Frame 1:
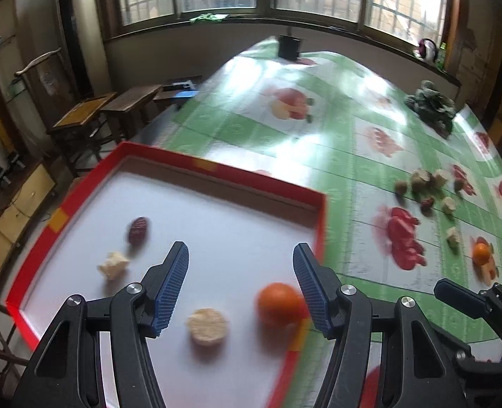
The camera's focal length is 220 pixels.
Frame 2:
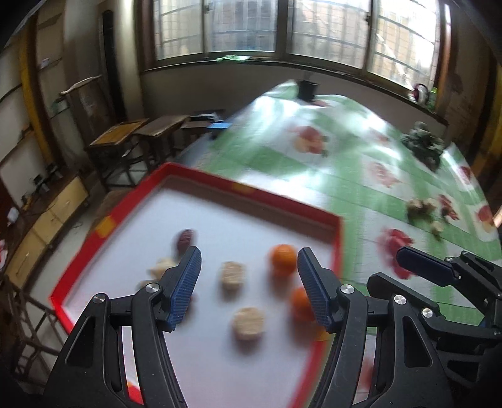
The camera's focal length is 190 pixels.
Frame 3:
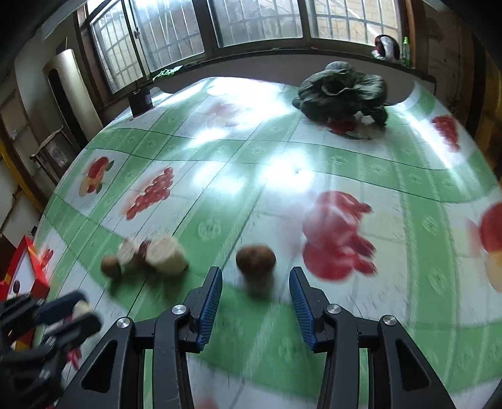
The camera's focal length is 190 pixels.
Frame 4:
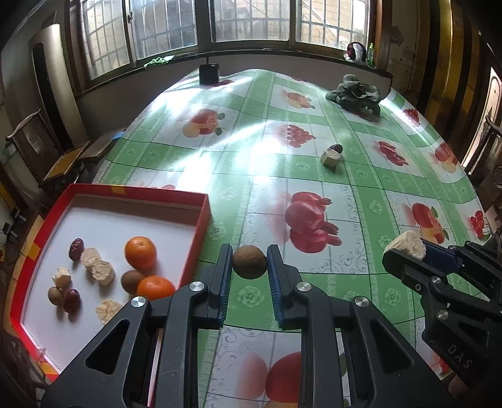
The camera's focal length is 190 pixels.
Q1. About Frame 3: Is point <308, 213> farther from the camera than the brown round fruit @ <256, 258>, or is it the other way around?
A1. It's point <308, 213>.

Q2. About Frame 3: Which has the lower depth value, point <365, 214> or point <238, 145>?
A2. The closer one is point <365, 214>.

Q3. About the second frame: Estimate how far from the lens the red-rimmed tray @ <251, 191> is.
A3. 0.251 m or so.

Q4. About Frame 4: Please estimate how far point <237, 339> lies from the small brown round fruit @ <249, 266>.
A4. They're about 0.082 m apart.

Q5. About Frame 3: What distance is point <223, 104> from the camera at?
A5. It's about 0.330 m away.

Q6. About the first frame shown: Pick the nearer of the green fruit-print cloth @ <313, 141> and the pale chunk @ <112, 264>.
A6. The pale chunk.

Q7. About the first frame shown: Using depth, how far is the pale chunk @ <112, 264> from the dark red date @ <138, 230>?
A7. Somewhere around 0.042 m.

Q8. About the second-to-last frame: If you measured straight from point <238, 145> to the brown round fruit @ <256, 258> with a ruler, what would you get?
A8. Around 0.186 m.

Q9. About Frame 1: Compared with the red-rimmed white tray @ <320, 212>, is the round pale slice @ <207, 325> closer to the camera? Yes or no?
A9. Yes.

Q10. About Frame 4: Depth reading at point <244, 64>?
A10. That's 1.049 m.

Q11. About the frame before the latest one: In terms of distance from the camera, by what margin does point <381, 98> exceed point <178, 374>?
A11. That's about 0.168 m.

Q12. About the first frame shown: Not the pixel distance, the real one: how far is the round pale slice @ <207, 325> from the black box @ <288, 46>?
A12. approx 0.555 m

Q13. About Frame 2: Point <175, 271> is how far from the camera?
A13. The camera is 0.089 m from point <175, 271>.

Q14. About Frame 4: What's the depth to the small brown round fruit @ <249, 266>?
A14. It's roughly 0.109 m from the lens.

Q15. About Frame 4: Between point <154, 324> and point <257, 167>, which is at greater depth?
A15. I'd go with point <257, 167>.

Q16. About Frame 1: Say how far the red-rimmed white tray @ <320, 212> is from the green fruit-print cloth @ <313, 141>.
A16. Looks like 0.150 m.

